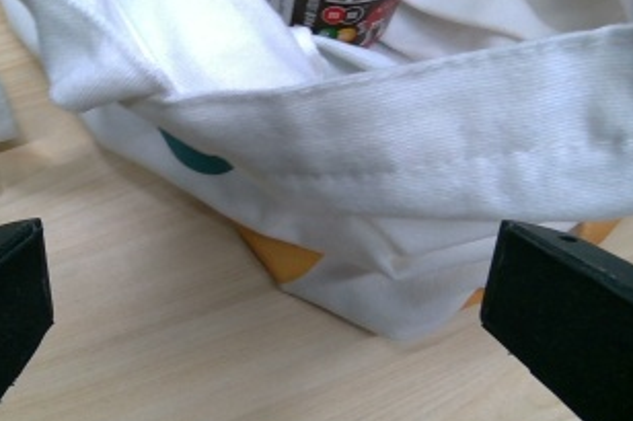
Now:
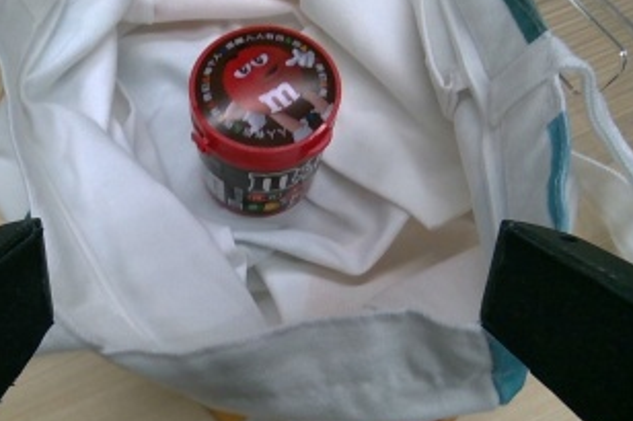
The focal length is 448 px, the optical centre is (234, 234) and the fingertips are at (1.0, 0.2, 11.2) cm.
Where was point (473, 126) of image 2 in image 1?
out of view
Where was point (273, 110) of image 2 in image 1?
out of view
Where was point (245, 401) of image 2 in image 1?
[350, 181]
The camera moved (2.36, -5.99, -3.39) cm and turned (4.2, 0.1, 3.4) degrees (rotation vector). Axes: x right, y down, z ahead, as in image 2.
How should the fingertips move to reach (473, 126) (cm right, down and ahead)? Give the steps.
In image 1: out of view, so can't triangulate
Estimated depth ~ 19.5 cm
Right of the camera = (x - centre x) * depth / focal length = (473 - 234) * 19.5 / 448 = 10.4 cm
Down from the camera = (y - centre y) * depth / focal length = (126 - 234) * 19.5 / 448 = -4.7 cm
Offset = (right, down, depth) - fingertips = (10.4, -4.7, 19.5) - (1.0, 0.2, 11.2) = (9.4, -4.9, 8.3) cm
Would the fingertips close on that exact spot? no
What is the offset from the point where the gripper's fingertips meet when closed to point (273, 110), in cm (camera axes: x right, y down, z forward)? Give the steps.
In image 1: out of view, so can't triangulate
Estimated depth ~ 18.1 cm
Right of the camera = (x - centre x) * depth / focal length = (273 - 234) * 18.1 / 448 = 1.6 cm
Down from the camera = (y - centre y) * depth / focal length = (110 - 234) * 18.1 / 448 = -5.0 cm
Offset = (right, down, depth) - fingertips = (1.6, -5.0, 18.1) - (1.0, 0.2, 11.2) = (0.6, -5.2, 6.9) cm
Would the fingertips close on that exact spot? no
